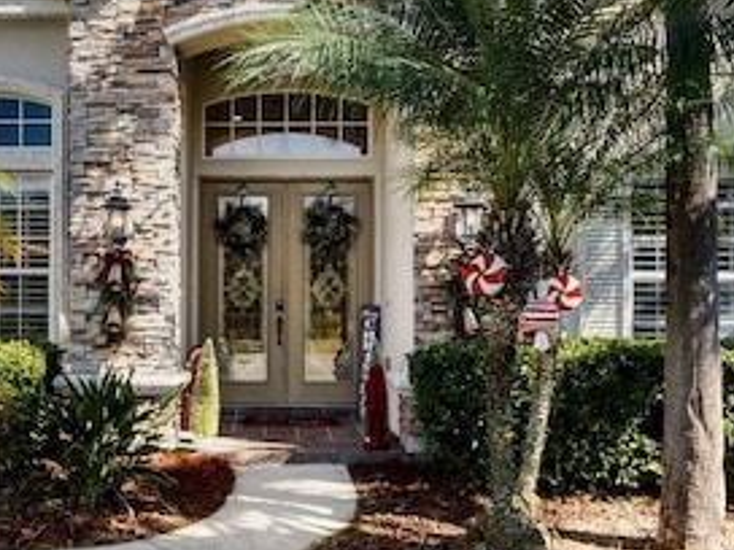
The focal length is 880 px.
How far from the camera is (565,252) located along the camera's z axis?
6691mm

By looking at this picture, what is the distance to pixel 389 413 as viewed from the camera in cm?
1083

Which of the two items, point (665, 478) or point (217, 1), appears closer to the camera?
point (665, 478)

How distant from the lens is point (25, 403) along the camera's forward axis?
24.2 feet

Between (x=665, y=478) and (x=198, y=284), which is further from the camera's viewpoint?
(x=198, y=284)

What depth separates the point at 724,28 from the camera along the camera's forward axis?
6.27m

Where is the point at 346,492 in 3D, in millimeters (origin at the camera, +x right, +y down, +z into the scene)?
(-221, 2023, 8373)

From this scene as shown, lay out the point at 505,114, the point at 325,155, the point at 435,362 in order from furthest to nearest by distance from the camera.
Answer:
1. the point at 325,155
2. the point at 435,362
3. the point at 505,114

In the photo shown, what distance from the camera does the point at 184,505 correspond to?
766 centimetres

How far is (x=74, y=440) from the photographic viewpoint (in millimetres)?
7203

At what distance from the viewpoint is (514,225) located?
6.55 m

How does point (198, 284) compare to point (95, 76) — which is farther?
point (198, 284)

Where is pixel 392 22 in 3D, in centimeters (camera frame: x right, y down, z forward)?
(17, -187, 648)

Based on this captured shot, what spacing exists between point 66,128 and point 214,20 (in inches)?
100

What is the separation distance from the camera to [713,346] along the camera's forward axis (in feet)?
23.2

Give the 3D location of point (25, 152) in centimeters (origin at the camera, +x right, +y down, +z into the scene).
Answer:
(-437, -157, 1068)

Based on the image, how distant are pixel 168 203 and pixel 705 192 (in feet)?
18.0

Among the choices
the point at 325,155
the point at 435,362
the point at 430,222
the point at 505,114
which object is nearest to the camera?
the point at 505,114

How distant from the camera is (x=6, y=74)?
1049 cm

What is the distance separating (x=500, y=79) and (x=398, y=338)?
5177mm

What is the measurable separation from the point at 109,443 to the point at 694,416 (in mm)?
4605

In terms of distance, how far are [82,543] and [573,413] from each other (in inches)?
175

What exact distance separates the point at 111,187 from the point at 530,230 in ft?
16.8
